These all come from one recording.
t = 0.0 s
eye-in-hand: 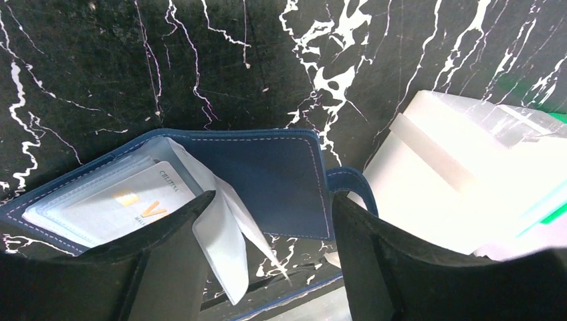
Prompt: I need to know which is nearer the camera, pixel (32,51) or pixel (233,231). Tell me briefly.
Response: Pixel (32,51), I think.

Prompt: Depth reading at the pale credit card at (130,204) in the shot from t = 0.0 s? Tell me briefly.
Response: 14.7 cm, roughly.

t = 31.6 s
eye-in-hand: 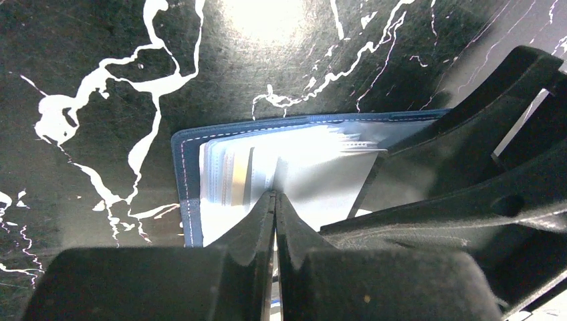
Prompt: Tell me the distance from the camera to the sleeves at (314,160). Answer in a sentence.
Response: It's roughly 14.2 cm from the lens.

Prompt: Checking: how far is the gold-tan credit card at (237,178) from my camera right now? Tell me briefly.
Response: Roughly 13.7 cm from the viewpoint.

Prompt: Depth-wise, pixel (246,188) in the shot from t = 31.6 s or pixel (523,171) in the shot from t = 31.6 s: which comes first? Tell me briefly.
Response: Looks like pixel (523,171) in the shot from t = 31.6 s.

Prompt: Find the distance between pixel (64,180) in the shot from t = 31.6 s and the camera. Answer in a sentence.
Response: I'd estimate 10.9 cm.

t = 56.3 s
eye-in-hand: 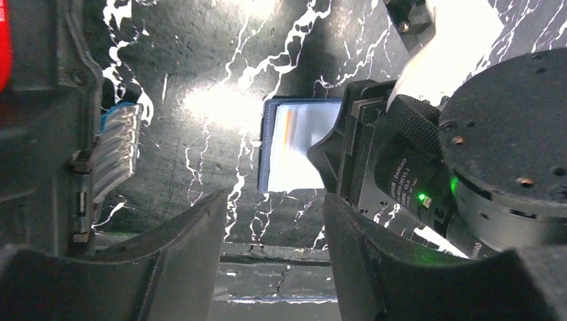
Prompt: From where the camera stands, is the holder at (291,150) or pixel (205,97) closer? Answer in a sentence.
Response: Pixel (205,97) is nearer the lens.

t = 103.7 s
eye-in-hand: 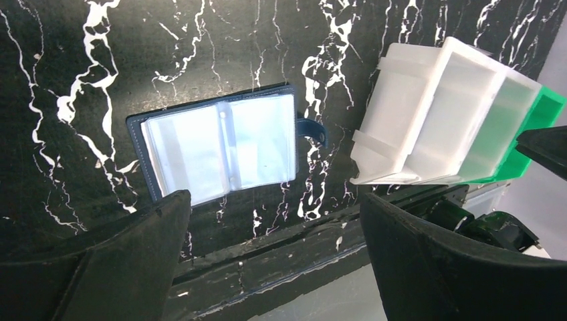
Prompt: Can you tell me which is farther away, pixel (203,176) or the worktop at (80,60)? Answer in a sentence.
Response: Pixel (203,176) is farther.

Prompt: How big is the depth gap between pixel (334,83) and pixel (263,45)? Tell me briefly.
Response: 5.7 cm farther.

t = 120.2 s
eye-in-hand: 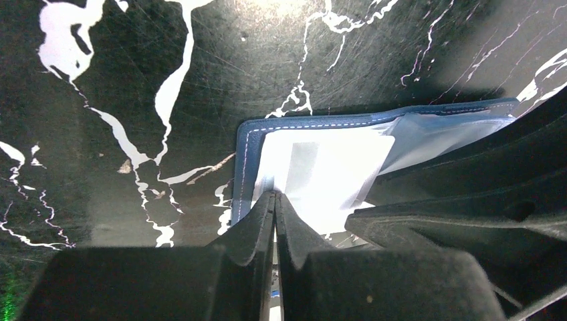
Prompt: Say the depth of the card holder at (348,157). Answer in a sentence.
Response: It's about 14.2 cm away.

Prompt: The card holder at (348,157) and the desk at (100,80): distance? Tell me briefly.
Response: Looks like 10.6 cm.

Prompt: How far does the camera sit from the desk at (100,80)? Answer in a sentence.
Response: The depth is 8.1 cm.

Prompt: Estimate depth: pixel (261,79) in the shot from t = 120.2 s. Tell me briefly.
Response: About 9.9 cm from the camera.

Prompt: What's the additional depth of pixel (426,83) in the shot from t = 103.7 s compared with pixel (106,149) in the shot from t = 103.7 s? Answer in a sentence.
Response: Pixel (426,83) in the shot from t = 103.7 s is farther by 4.6 cm.

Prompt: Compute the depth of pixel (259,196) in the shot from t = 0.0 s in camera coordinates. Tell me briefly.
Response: Somewhere near 16.1 cm.

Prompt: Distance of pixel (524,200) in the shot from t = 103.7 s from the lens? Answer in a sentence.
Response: The camera is 66.9 cm from pixel (524,200) in the shot from t = 103.7 s.

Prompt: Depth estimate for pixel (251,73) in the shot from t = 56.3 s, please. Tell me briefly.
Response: 25.2 cm, roughly.

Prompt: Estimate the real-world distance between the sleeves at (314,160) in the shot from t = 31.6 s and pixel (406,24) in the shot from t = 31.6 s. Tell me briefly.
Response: Close to 6.9 cm.

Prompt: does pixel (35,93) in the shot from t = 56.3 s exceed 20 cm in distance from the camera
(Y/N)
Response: N

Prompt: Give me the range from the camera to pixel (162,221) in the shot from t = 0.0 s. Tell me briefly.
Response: Roughly 10.1 cm from the viewpoint.

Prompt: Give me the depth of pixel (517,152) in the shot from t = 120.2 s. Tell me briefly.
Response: Estimated at 11.5 cm.

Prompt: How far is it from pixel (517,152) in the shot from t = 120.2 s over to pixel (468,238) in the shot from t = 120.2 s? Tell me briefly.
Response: Estimated: 4.0 cm.

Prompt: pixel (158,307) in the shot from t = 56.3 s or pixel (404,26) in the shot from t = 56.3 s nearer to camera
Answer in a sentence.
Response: Pixel (158,307) in the shot from t = 56.3 s is nearer the lens.

